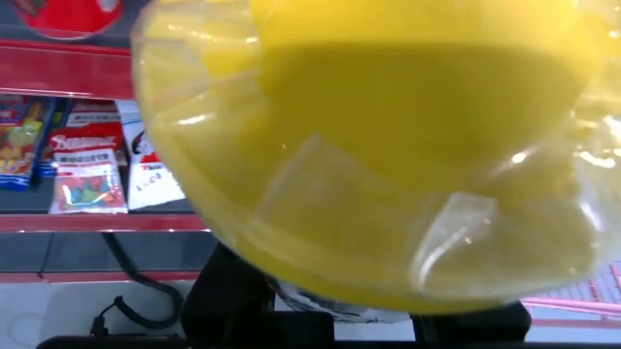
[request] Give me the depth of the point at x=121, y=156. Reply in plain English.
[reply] It's roughly 60.4 centimeters from the lens.
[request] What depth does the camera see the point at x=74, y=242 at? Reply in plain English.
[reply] The point at x=74, y=242 sits about 91.3 centimeters away.
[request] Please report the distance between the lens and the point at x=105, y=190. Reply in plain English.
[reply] The depth is 58.8 centimeters.
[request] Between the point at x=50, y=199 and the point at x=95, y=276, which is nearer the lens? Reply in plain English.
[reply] That's the point at x=50, y=199.
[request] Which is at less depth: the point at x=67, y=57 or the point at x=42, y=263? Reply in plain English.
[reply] The point at x=67, y=57 is closer to the camera.
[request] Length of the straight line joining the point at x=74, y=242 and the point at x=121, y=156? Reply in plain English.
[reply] Close to 50.0 centimeters.
